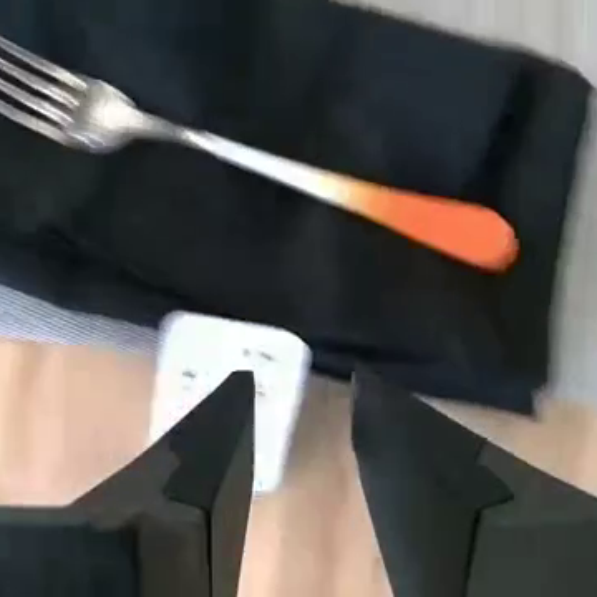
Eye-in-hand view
In the gripper's frame, the fork at (77, 110) sits relative to its pointing line, up or down, at 5.5 cm up.
The horizontal offset in the image from the tool tip to the fork at (77, 110) is 6.2 cm left.
The forward distance from the fingertips along the tool axis to the fork at (77, 110) is 6.9 cm.
